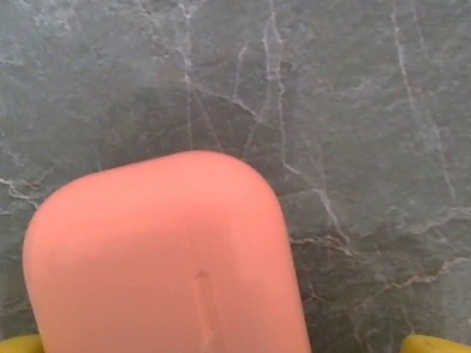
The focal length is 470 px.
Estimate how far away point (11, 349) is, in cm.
8.1
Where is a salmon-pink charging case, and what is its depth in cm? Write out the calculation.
Location: (161, 276)
Edge pixels: (44, 349), (299, 299)
Span in pixels = √((299 - 44)² + (349 - 299)²) = 260 px
True span ≈ 4.2 cm
Depth = focal length × true span / span in pixels = 470 × 4.2 / 260 = 7.6 cm
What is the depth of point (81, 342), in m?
0.074
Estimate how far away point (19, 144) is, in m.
0.089
